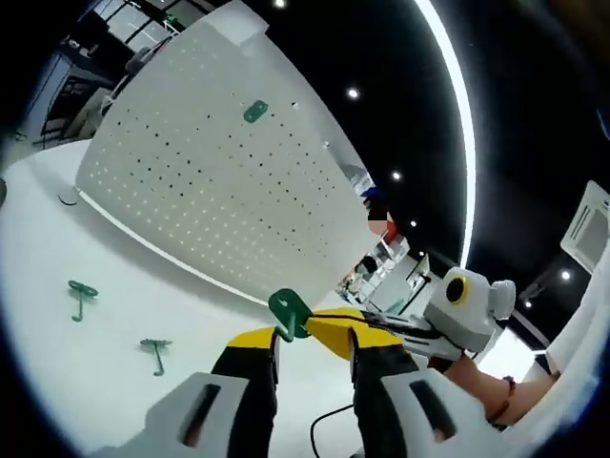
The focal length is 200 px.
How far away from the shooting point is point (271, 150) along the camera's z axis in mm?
334

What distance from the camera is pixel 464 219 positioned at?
2.794 m

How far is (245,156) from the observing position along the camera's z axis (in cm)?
31.7

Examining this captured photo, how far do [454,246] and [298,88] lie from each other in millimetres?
4356

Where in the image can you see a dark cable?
(312, 429)

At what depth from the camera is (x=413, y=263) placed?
5.166m

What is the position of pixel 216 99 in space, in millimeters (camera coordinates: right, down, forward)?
(-149, -214, 245)

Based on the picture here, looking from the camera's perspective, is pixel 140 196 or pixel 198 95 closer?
pixel 198 95

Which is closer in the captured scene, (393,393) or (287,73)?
(393,393)

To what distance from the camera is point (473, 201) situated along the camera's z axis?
1861 millimetres

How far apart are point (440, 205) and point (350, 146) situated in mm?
1952

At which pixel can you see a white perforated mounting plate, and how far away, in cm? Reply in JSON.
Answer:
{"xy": [218, 181], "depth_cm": 31.5}

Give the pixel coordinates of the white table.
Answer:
(56, 382)

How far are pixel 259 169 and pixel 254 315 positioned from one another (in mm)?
316

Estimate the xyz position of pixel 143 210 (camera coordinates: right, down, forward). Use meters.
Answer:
(-0.290, -0.041, 0.262)

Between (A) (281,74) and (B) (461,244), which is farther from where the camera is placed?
(B) (461,244)

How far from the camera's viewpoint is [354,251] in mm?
578

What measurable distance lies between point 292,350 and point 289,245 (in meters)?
0.245

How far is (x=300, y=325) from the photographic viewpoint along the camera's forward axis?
0.140 meters

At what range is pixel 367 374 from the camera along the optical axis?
62mm
